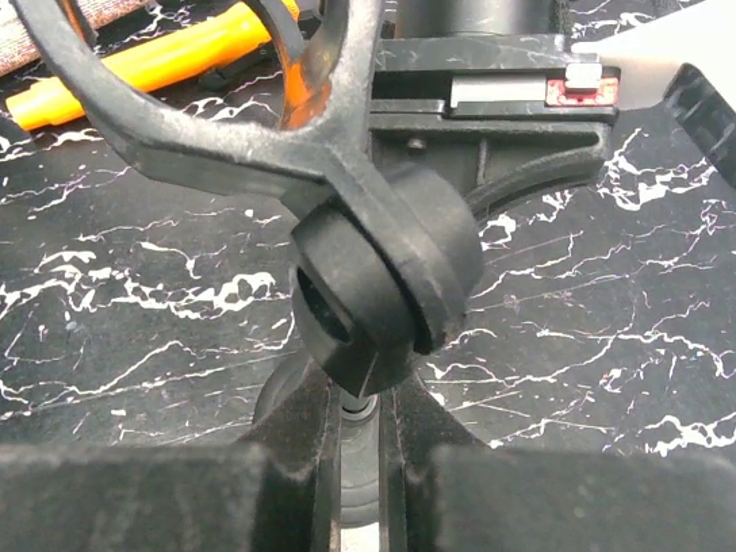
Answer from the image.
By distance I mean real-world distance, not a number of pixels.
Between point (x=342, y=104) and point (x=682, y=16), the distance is 127 mm.
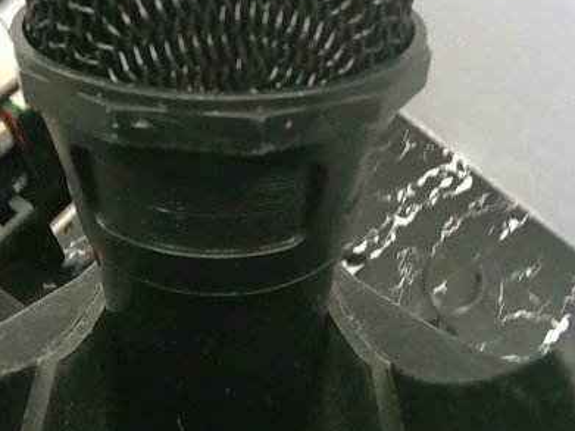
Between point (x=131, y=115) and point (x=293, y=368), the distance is 55 mm.
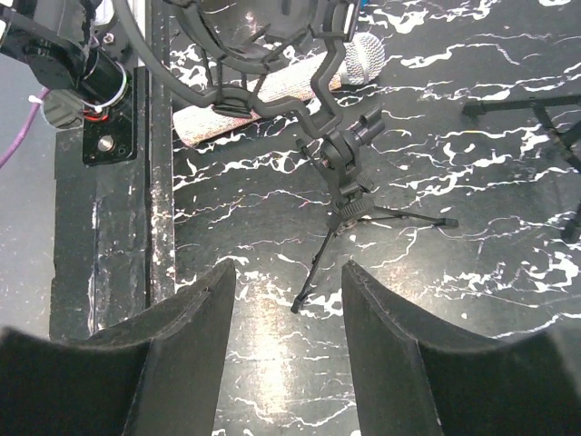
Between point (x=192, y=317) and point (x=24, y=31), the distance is 359 mm.
